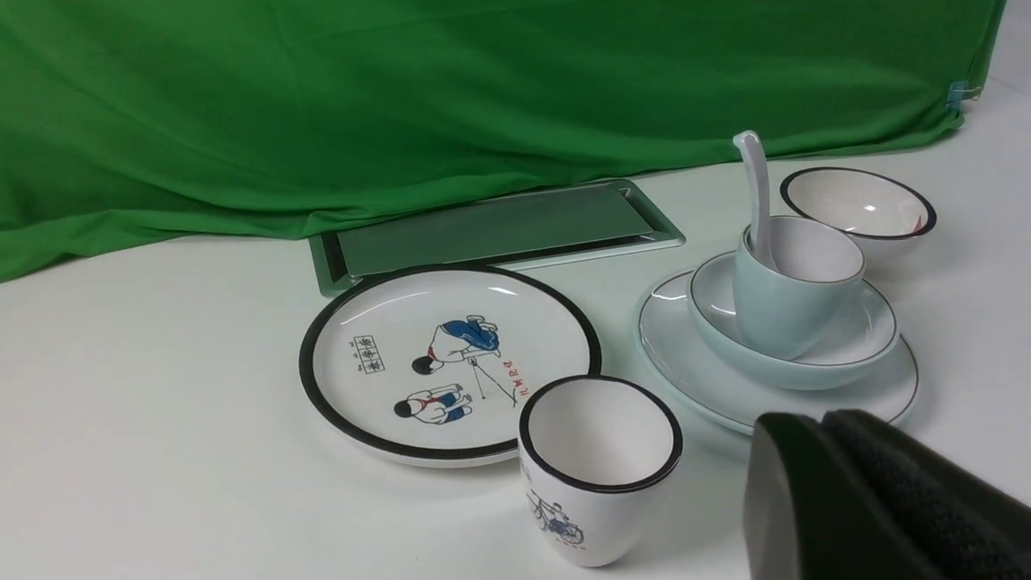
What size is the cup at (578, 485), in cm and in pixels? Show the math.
Actual size ≈ 8.8 cm
Endpoints: (552, 547), (623, 381)
Size in pixels = √((623 - 552)² + (547 - 381)²) = 181 px
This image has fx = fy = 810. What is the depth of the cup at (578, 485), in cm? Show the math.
Depth = focal length · actual size / size in pixels = 810 · 8.8 / 181 = 39.4 cm
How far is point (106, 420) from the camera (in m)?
0.487
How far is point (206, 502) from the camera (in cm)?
43.9
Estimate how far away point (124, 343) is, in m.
0.545
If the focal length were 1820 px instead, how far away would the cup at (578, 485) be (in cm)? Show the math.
Depth = focal length · actual size / size in pixels = 1820 · 8.8 / 181 = 88.5 cm
